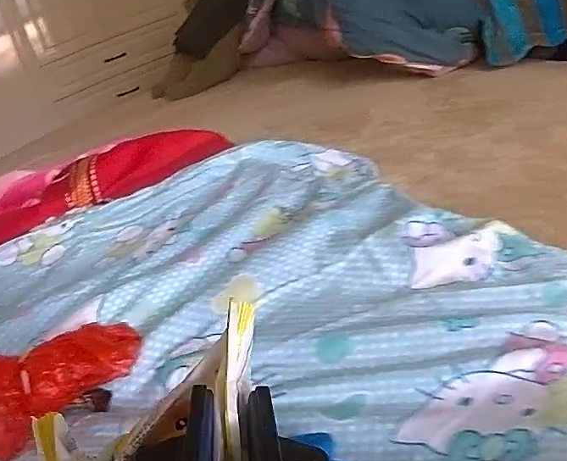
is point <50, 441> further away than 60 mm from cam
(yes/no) yes
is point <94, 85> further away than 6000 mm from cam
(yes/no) no
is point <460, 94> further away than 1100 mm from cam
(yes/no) no
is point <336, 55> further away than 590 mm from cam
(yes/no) yes
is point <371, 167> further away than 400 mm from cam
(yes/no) yes
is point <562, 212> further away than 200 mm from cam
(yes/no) yes
